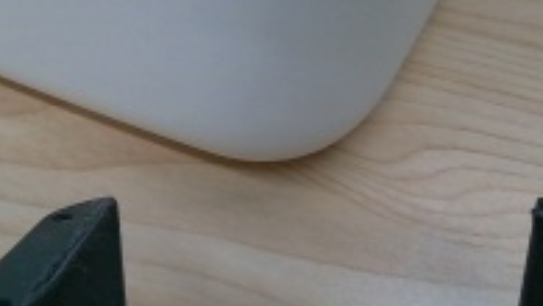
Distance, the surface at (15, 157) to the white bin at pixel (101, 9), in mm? Approx. 67 millimeters.
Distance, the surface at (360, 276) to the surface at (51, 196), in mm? Approx. 83 millimeters.
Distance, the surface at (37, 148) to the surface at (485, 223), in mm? Approx. 121 millimeters.
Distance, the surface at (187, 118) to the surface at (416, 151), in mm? Approx. 61 millimeters.
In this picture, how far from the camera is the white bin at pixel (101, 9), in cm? Approx. 12.1 centimeters.
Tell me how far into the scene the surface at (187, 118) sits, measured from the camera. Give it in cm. Approx. 14.1 centimeters.
